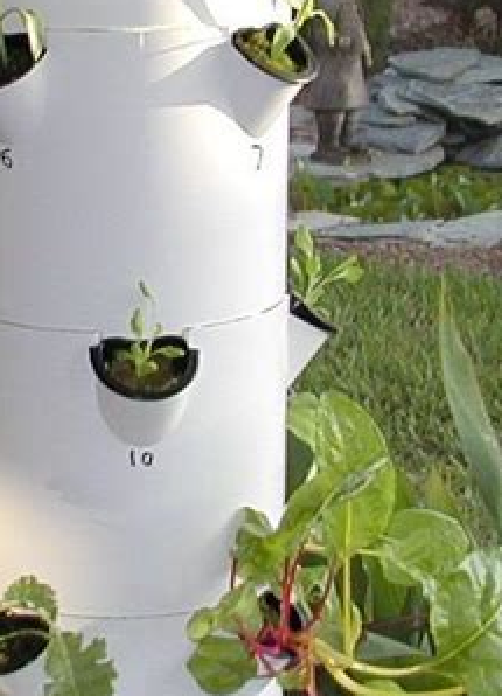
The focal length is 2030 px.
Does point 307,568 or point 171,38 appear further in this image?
point 307,568

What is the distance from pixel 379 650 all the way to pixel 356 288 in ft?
6.27

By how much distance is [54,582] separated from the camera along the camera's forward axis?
66 cm

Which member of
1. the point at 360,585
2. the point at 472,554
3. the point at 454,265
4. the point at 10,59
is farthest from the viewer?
the point at 454,265

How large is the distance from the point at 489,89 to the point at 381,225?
80 centimetres

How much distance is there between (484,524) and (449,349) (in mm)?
820

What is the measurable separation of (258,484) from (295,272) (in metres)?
0.14

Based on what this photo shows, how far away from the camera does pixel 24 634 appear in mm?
659

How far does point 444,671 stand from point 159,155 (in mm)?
213

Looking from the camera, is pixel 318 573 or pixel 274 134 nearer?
pixel 274 134

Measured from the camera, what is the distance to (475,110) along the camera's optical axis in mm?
4046

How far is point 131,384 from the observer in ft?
2.08

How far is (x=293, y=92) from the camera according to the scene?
2.11 ft

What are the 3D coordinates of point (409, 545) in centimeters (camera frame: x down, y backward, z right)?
(7, -75, 6)

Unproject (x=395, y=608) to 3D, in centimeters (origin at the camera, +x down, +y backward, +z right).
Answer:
(15, -117, 8)

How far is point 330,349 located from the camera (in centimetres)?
265

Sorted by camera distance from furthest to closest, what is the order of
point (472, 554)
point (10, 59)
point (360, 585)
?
1. point (360, 585)
2. point (472, 554)
3. point (10, 59)

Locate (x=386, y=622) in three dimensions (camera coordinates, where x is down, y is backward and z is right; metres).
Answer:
(0.15, -1.12, 0.07)

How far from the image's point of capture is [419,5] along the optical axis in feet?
16.4

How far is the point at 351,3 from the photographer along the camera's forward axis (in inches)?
154

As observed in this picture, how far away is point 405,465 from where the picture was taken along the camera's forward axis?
2.27m

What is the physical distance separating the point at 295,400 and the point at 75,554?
15cm

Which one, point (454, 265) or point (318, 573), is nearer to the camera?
point (318, 573)
